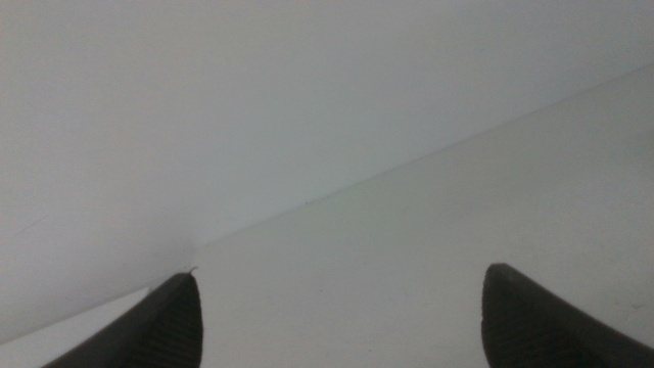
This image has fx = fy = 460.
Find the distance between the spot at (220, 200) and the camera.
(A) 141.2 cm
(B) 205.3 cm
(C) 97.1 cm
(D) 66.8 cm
(D) 66.8 cm
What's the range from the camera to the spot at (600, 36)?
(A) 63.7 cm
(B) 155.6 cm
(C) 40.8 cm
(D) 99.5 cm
(A) 63.7 cm
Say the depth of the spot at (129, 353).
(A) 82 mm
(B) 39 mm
(A) 82 mm
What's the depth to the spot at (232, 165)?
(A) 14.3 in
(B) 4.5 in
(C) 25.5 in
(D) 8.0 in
(C) 25.5 in
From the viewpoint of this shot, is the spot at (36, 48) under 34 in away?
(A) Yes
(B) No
(A) Yes
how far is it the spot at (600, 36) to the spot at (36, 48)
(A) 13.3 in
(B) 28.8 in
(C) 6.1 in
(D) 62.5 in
(B) 28.8 in
